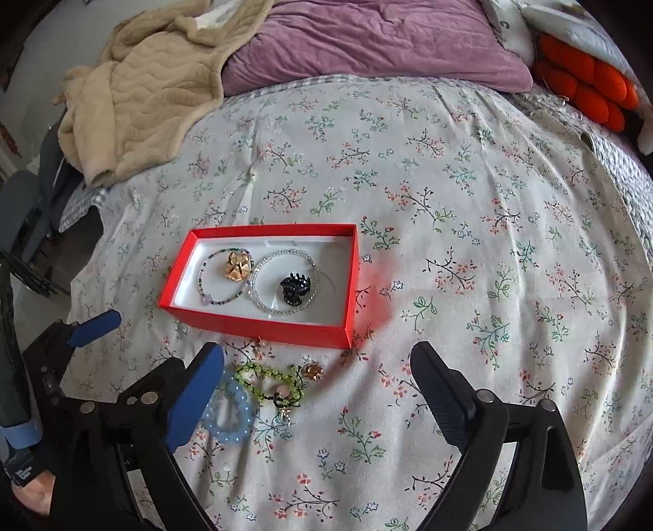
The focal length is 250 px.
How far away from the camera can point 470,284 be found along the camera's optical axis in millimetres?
228

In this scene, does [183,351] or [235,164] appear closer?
[183,351]

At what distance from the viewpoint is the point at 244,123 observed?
40.3 cm

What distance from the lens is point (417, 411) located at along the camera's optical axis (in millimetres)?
187

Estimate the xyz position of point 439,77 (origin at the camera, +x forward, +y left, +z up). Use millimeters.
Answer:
(382, -269, 445)

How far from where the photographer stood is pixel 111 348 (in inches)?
10.98

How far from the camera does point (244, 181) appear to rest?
0.37 meters

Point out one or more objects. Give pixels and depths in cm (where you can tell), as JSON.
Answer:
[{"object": "gold clip", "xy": [238, 266], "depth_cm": 24.1}, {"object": "lime green bracelet", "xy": [269, 382]}, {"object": "beige blanket", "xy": [143, 94], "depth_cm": 46.6}, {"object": "purple pillow", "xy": [367, 45]}, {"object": "red box", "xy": [261, 325], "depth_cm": 20.2}, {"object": "clear bead bracelet", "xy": [265, 302]}]

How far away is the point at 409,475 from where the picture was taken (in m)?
0.16

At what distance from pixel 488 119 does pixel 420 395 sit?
448 mm

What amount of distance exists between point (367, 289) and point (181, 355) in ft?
0.75

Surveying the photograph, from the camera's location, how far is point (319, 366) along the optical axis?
0.23m

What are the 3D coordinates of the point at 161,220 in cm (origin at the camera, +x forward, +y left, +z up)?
(37.9, 28.5, 10.1)

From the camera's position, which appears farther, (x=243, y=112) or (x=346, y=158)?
(x=243, y=112)

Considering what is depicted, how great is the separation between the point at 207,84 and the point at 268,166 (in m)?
0.39

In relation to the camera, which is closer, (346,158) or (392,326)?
(392,326)

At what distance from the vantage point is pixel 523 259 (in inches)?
8.79

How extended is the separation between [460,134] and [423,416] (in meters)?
0.40
